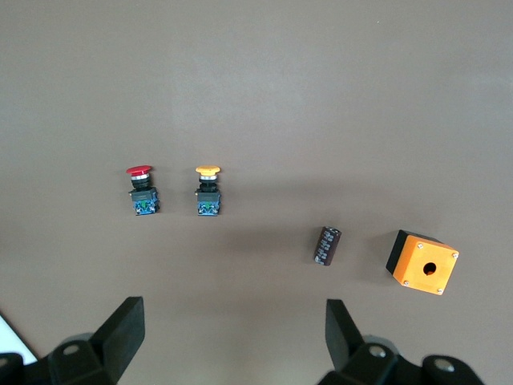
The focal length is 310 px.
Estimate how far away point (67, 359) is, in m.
0.102
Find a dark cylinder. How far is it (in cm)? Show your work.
Location: (328, 245)
Edges: (320, 264), (333, 228)
Apparent size = √((333 − 320)² + (264 − 228)²) = 38 px
Physical size ≈ 6.6 cm
Distance from the camera = focal length × physical size / apparent size = 310 × 6.6 / 38 = 53.8 cm
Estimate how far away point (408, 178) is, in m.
0.523
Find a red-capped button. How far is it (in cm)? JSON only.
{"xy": [142, 192], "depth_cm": 49.8}
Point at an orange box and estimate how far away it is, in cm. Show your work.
Location: (422, 263)
Edges: (411, 288), (429, 239)
Apparent size = √((429 − 411)² + (288 − 239)²) = 52 px
Physical size ≈ 8.4 cm
Distance from the camera = focal length × physical size / apparent size = 310 × 8.4 / 52 = 50.1 cm
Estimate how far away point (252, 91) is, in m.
0.494
